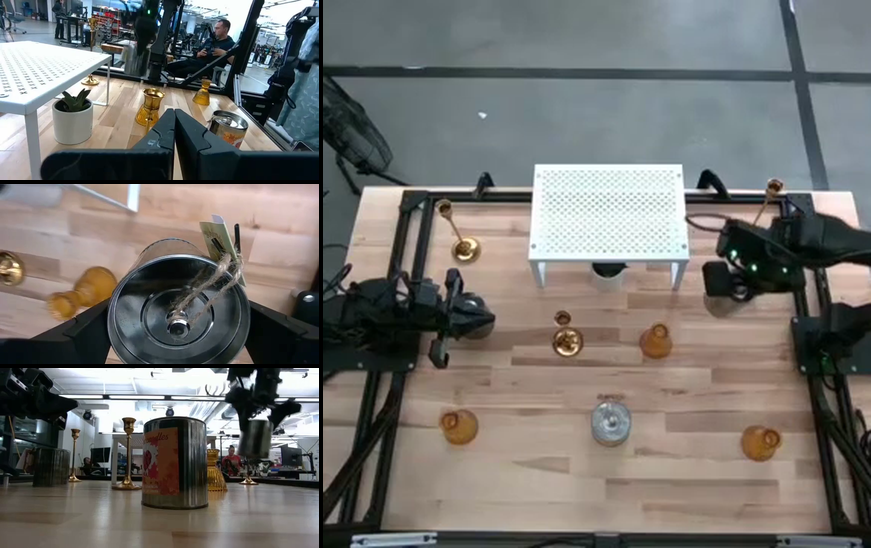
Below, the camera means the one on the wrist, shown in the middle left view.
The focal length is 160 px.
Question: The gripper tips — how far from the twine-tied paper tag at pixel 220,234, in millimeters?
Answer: 50 millimeters

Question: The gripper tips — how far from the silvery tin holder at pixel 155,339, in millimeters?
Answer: 29 millimeters

